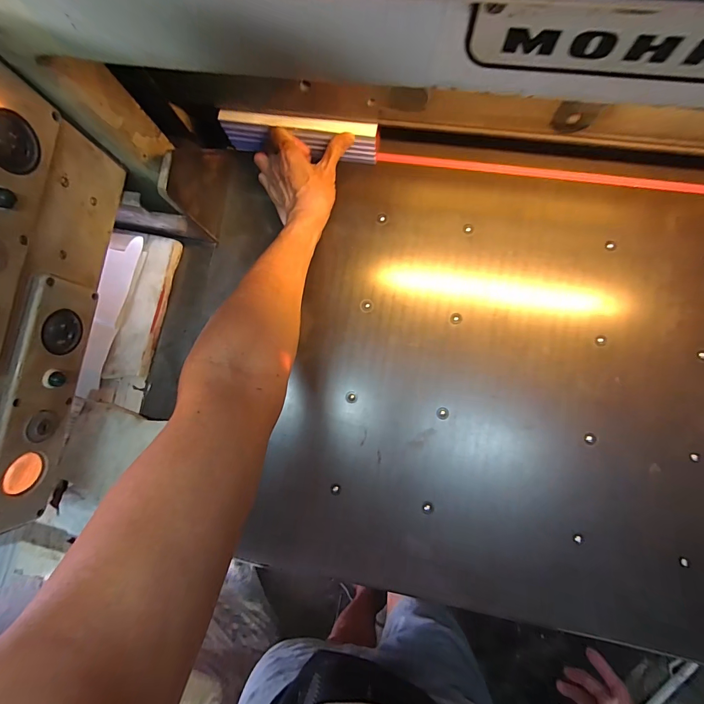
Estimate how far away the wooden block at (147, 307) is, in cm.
48.6
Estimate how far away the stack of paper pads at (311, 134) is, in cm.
47.1
